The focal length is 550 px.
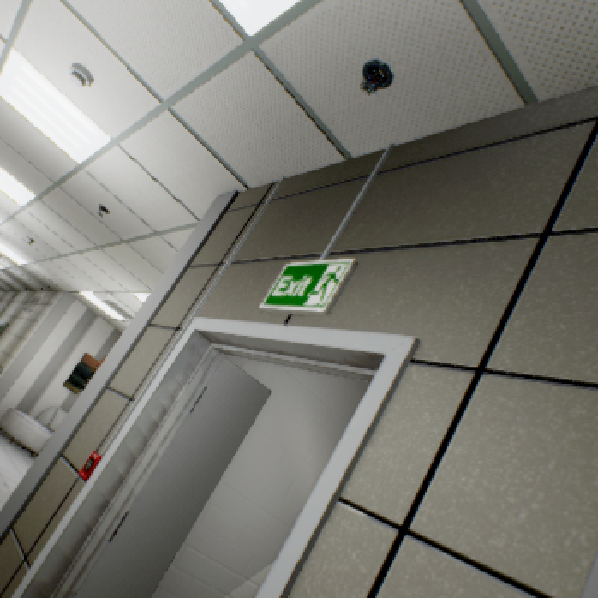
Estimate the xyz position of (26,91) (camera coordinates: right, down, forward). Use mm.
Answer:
(-2251, -1708, 4266)

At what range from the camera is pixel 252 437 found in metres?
4.17

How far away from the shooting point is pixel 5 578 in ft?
8.81

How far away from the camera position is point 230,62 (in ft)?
9.52

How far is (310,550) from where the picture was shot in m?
1.59

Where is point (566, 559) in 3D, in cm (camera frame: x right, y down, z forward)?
(54, 54, 122)

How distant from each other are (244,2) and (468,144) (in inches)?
46.2

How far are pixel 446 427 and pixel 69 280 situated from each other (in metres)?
9.92

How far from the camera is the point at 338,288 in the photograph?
2338 mm

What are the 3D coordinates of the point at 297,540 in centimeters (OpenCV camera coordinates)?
(-1, 71, 161)

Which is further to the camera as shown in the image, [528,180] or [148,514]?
[148,514]

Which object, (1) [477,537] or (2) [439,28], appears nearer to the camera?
(1) [477,537]

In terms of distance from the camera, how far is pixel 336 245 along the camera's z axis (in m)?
2.62

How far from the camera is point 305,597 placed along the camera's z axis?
4.99ft

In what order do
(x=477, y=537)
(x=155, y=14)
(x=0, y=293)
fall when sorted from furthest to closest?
(x=0, y=293), (x=155, y=14), (x=477, y=537)

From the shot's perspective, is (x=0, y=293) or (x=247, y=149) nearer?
(x=247, y=149)

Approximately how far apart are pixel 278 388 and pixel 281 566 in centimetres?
274

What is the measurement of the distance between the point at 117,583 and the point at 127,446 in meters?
0.71

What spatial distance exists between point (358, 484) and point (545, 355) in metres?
0.62

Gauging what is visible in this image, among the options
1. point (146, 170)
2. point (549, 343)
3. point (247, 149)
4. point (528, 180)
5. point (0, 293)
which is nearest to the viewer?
point (549, 343)

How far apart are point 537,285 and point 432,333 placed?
1.07 feet

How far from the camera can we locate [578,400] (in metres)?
1.43

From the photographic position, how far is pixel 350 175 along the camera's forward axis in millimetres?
2978
